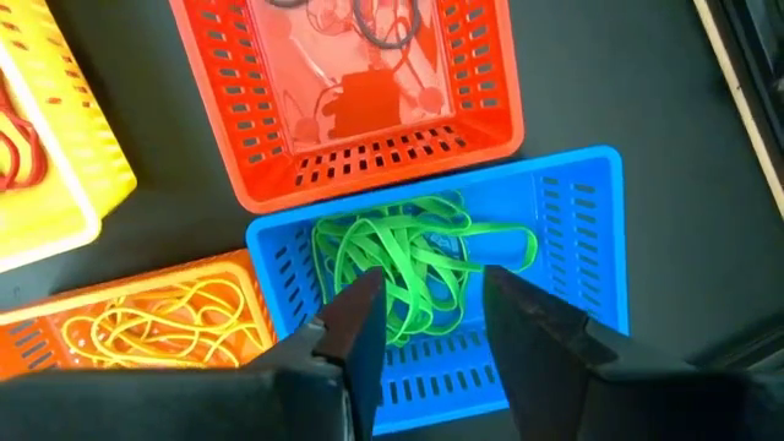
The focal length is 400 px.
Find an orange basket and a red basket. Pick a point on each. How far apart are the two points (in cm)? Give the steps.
Orange basket: pixel (37, 349), depth ≈ 21.3 cm
Red basket: pixel (344, 116), depth ≈ 20.0 cm
Difference across the image ≈ 20.7 cm
Depth difference = 21.3 - 20.0 = 1.3 cm
Straight-line distance = sqrt(difference across the image^2 + depth difference^2) = sqrt(20.7^2 + 1.3^2) = 20.7 cm
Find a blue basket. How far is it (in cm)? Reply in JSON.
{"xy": [556, 191], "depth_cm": 20.1}
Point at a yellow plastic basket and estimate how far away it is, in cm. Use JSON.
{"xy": [53, 213], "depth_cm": 20.1}
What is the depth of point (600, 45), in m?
0.202
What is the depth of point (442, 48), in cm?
19.2
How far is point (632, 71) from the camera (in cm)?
20.6
